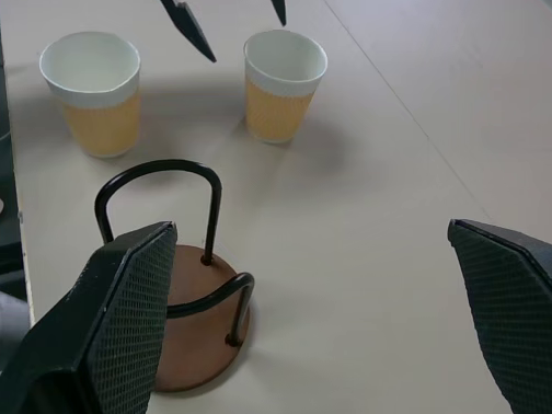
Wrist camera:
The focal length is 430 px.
Query: Give me the range from the camera to the point at (89, 118). [centimetres] Format: JSON
Result: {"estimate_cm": 33.4}
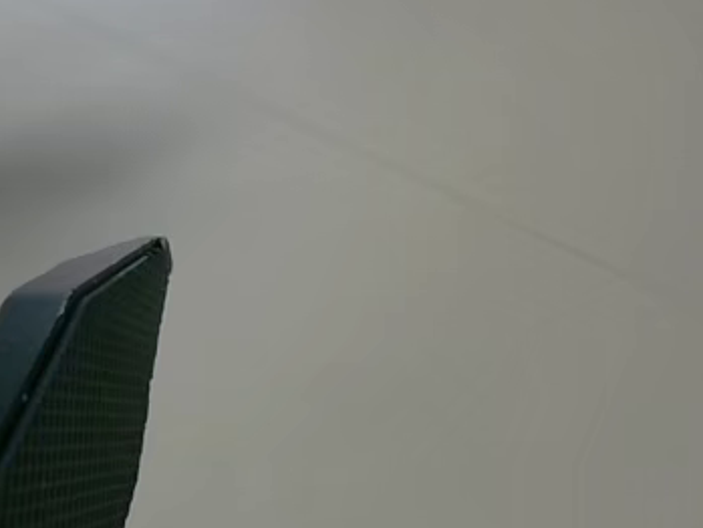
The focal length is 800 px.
Query: Give me the range from the camera to the point at (23, 337). [centimetres] Format: JSON
Result: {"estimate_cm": 7.1}
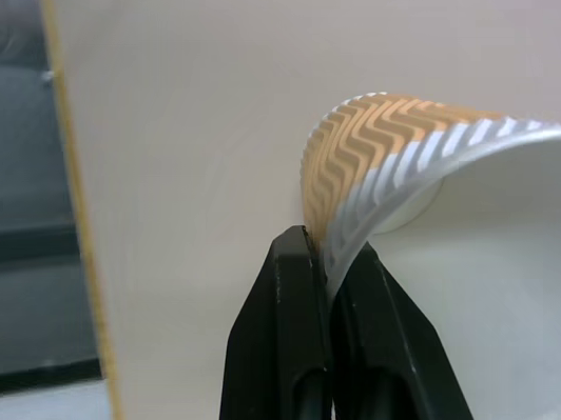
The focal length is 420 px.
Query: Give me the range from the camera to the point at (137, 233). [centimetres] Format: JSON
Result: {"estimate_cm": 19.8}
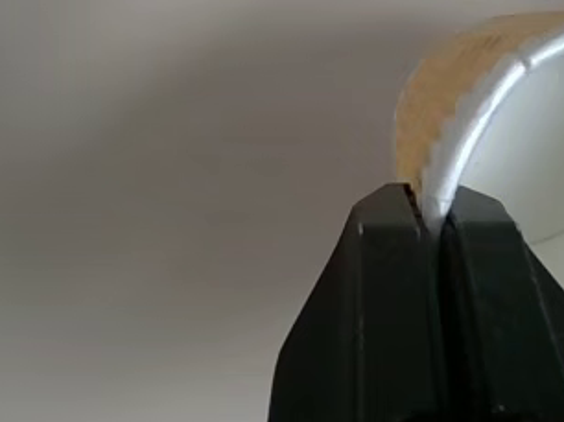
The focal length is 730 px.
Query: Give me the range from the camera to the point at (393, 334). [centimetres] Format: JSON
Result: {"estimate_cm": 6.5}
